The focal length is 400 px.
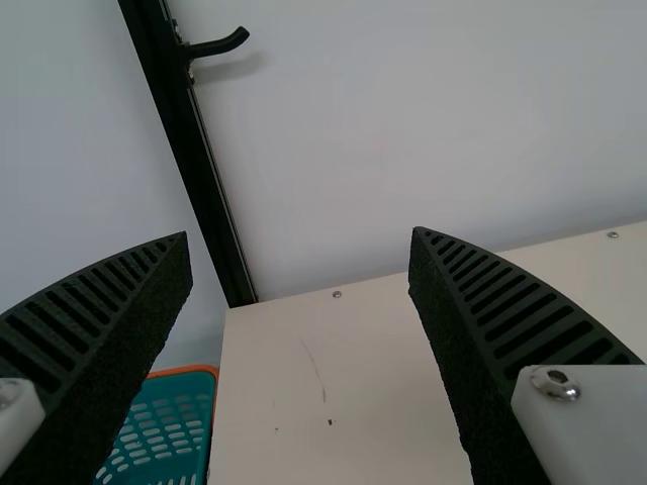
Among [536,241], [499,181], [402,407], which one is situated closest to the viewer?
[402,407]

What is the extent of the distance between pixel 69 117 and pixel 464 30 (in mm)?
500

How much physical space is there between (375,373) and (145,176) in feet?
1.280

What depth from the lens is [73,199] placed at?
1.738ft

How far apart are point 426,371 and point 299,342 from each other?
0.537ft

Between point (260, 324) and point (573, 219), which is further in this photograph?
point (573, 219)

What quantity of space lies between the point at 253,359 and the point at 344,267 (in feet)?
0.693

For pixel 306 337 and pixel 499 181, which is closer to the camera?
pixel 306 337

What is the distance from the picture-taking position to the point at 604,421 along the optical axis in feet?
0.198

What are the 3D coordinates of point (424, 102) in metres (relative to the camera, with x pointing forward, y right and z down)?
(0.527, 0.134, -0.179)

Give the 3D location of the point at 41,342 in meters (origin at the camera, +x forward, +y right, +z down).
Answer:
(0.080, -0.058, 0.022)

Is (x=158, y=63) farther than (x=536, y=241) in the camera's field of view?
No

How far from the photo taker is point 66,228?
54.9cm

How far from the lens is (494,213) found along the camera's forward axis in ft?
2.056

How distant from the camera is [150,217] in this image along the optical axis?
0.556 meters

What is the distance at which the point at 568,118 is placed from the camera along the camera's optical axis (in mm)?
564

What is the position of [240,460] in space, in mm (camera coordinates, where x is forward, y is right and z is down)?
(400, -86, 229)

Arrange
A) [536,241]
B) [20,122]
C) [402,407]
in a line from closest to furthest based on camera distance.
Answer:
1. [402,407]
2. [20,122]
3. [536,241]

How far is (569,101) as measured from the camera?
55.0cm

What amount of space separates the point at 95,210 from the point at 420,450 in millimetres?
502

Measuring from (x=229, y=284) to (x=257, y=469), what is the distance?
254 millimetres

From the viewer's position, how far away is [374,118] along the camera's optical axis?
52.9 cm

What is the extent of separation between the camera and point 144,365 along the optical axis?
0.101 metres
